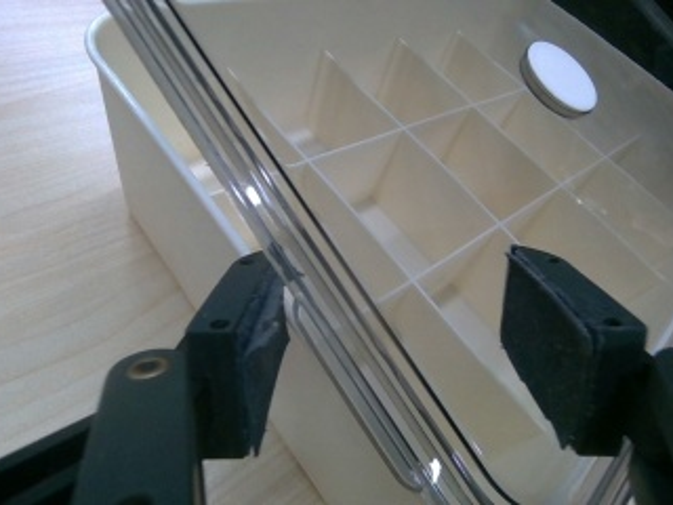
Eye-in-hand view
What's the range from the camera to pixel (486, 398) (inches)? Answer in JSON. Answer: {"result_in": 6}
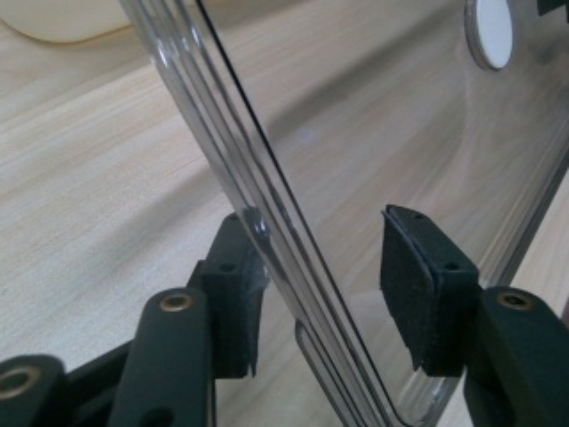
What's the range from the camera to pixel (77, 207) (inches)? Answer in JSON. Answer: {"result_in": 6}
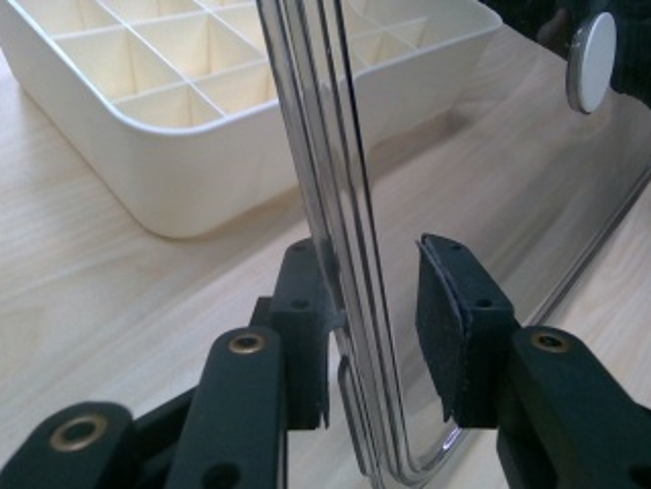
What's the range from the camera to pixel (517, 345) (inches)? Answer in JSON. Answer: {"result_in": 3}
